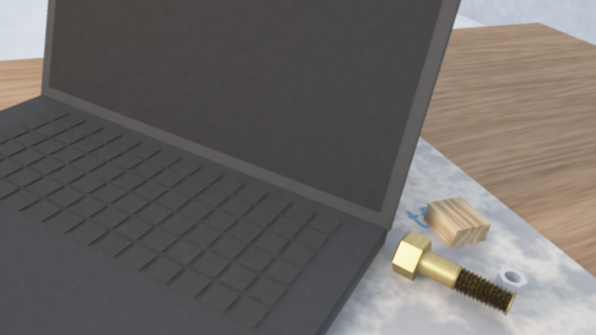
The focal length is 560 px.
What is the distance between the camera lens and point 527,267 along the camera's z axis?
0.38m

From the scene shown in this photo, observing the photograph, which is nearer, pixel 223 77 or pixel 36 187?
pixel 36 187

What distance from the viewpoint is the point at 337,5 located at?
36.0cm

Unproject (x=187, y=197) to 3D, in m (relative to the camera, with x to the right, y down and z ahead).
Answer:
(-0.075, 0.020, 0.380)

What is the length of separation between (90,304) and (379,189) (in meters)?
0.19

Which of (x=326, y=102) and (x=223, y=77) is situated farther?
(x=223, y=77)

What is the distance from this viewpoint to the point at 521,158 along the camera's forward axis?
0.52 metres

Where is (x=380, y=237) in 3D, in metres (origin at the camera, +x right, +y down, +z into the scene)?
(0.054, 0.046, 0.369)

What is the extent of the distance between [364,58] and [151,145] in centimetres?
18.1

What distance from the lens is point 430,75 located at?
34.5 cm

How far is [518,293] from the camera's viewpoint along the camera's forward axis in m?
0.35

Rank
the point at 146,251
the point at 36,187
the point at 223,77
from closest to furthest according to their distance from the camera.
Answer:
1. the point at 146,251
2. the point at 36,187
3. the point at 223,77

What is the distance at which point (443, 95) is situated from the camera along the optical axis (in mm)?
623

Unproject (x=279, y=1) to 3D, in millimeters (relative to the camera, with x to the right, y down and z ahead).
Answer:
(-13, -111, 377)

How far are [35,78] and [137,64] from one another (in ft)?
0.55

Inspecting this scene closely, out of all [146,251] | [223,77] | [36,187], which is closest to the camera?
[146,251]

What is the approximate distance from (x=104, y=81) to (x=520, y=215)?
346 mm

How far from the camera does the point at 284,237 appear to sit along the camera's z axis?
0.36 m

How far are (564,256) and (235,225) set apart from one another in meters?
0.23

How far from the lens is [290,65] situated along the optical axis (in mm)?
383

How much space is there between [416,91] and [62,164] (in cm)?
24.9

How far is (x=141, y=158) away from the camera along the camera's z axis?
41.8cm
